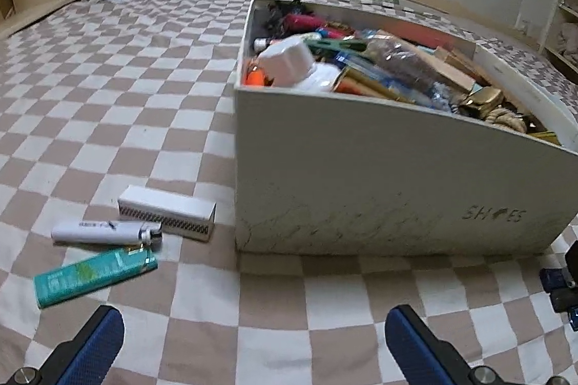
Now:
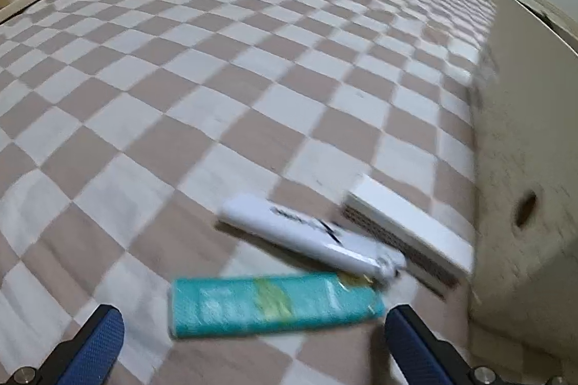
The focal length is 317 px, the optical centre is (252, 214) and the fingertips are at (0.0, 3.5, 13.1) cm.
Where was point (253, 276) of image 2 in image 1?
[74, 263]
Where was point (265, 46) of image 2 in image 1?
[79, 116]
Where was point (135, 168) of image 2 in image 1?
[7, 227]
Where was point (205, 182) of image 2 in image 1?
[45, 222]
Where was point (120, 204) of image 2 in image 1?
[2, 249]
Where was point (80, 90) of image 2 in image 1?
out of view
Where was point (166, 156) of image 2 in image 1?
[22, 215]
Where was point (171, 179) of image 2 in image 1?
[27, 227]
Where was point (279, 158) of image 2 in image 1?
[88, 194]
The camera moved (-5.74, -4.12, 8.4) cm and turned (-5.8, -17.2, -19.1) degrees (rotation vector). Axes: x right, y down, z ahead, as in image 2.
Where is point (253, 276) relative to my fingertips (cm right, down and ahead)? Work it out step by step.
In image 1: (74, 263)
Lens distortion: significant, but it mostly cancels in the depth
Without the rotation = (74, 263) rotated by (5.8, 17.2, 19.1) degrees = (182, 188)
Disparity in y = 188 - 276 = -88 px
Pixels from centre = 188 - 214 = -26 px
Depth = (focal length × move down - pixels from centre × move ahead) / disparity = (317 × (-4.12) - (-26) × 8.4) / (-88) = (-1306.04 - (-218.4)) / (-88) = -1087.64 / (-88) = 12.4 cm
Right of the camera = (x - centre x) × depth / focal length = (253 - 252) × 12.4 / 317 = 0.0 cm
Down from the camera = (y - centre y) × depth / focal length = (276 - 214) × 12.4 / 317 = 2.4 cm
From the fingertips = (right, down, depth) - fingertips = (0.0, 2.4, 12.4) - (0.0, 3.5, 13.1) = (0.0, -1.1, -0.7) cm
Between the fingers? maybe
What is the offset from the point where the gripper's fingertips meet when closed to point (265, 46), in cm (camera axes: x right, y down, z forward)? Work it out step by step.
In image 1: (79, 116)
Lens distortion: too large to triangulate
Depth ≈ 23.0 cm
Right of the camera ≈ 1.0 cm
Down from the camera ≈ -13.6 cm
From the fingertips = (right, down, depth) - fingertips = (1.0, -13.6, 23.0) - (0.0, 3.5, 13.1) = (1.0, -17.1, 9.9) cm
Between the fingers? no
